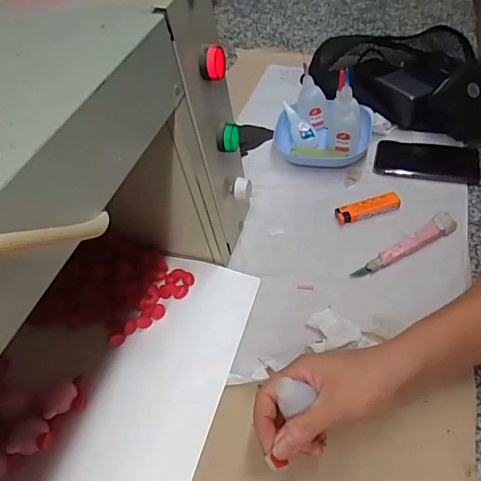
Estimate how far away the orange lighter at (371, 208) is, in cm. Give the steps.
Opposite edges: (335, 217), (399, 198)
True size parallel to the image plane ≈ 8.4 cm
Size in the image = √((399 - 335)² + (217 - 198)²) = 67 px
Focal length ≈ 420 px
Distance from the camera = focal length × true size / size in the image = 420 × 8.4 / 67 = 52.7 cm
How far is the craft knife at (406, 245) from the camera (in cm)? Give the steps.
Opposite edges: (350, 275), (455, 220)
True size parallel to the image plane ≈ 13.8 cm
Size in the image = √((455 - 350)² + (275 - 220)²) = 119 px
Distance from the camera = focal length × true size / size in the image = 420 × 13.8 / 119 = 48.7 cm
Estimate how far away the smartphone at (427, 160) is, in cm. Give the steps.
Opposite edges: (375, 154), (480, 168)
True size parallel to the image plane ≈ 14.6 cm
Size in the image = √((480 - 375)² + (168 - 154)²) = 106 px
Distance from the camera = focal length × true size / size in the image = 420 × 14.6 / 106 = 57.8 cm
